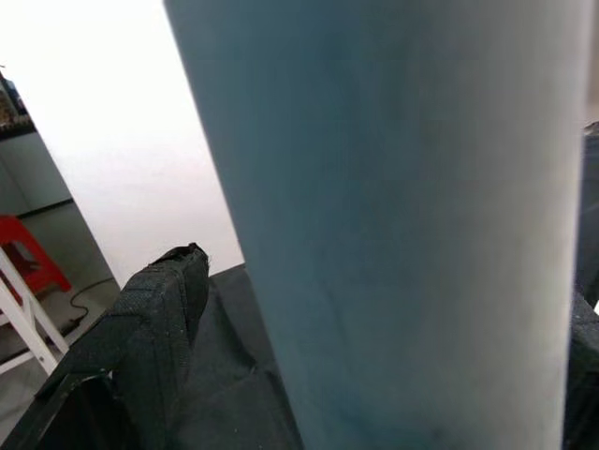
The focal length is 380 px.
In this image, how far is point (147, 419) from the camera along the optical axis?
66 mm

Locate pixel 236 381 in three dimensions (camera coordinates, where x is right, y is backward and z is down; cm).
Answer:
(-4.3, -26.0, 11.3)

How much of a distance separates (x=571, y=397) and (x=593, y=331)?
1.2 centimetres

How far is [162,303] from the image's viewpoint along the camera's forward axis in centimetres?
7.3

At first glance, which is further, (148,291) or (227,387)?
(227,387)

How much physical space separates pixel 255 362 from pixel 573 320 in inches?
9.27

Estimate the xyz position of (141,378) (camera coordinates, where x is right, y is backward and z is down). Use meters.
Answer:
(-0.027, -0.065, 0.028)

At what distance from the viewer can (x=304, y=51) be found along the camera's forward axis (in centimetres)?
4.4

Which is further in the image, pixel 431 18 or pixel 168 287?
pixel 168 287

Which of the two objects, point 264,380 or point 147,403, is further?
point 264,380

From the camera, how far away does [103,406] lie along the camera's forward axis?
59 millimetres

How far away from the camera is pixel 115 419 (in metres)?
0.061

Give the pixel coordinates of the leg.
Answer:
(393, 225)

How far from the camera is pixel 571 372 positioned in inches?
2.55

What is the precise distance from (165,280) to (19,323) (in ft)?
3.471

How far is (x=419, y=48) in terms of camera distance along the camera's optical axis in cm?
4.1

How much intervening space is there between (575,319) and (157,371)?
76 millimetres

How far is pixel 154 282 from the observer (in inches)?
3.08
